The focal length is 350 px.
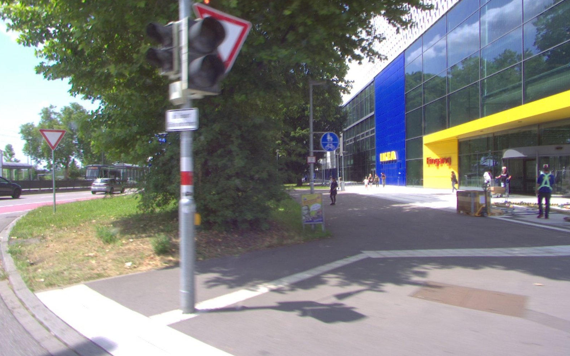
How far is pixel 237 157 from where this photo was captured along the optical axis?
8.28m

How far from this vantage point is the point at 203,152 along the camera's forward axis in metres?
8.56

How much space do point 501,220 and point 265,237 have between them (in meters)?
8.97

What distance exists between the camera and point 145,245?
23.7 ft

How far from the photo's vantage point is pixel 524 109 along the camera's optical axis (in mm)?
19486

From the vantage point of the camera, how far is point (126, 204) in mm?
14644

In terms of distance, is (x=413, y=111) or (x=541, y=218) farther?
(x=413, y=111)

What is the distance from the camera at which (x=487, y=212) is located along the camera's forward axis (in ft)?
44.1

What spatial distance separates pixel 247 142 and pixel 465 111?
51.2 meters

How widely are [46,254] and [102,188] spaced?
28164 millimetres

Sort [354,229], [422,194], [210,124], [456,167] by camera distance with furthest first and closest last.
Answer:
1. [456,167]
2. [422,194]
3. [354,229]
4. [210,124]

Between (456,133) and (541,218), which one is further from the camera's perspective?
(456,133)

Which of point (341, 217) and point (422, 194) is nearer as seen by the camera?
point (341, 217)

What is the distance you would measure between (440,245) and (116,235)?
741 centimetres

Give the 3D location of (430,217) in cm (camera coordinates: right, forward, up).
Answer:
(590, 1416, -155)

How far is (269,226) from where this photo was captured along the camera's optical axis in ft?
31.9

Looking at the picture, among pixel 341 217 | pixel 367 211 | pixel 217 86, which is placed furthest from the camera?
pixel 367 211

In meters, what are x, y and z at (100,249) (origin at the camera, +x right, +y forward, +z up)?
(-3.62, 7.00, -1.34)

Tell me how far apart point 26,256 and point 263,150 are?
6.18 metres

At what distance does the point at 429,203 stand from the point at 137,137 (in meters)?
16.1

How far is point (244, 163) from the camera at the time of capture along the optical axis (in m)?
8.04

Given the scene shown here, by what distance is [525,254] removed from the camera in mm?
7339

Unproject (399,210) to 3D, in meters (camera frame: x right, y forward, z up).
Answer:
(5.67, 17.29, -1.54)
